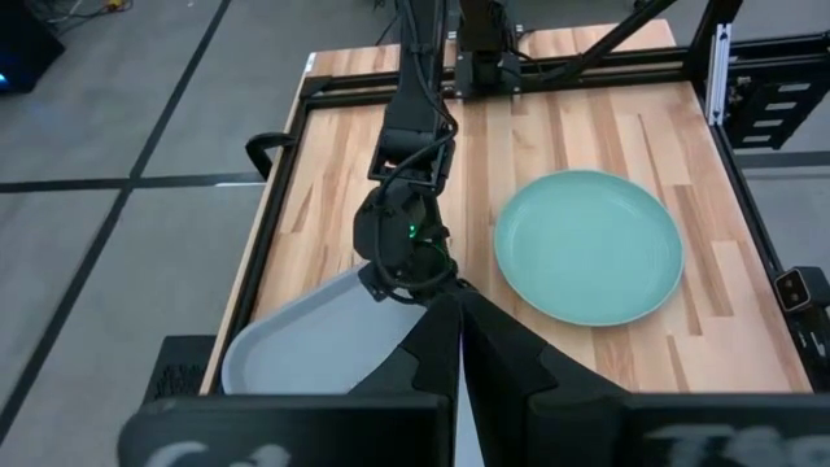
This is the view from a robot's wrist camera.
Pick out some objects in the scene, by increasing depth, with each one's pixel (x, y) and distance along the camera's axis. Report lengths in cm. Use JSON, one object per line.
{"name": "white plastic tray", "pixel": [327, 340], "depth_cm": 59.7}
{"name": "mint green plate", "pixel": [580, 247], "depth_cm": 60.9}

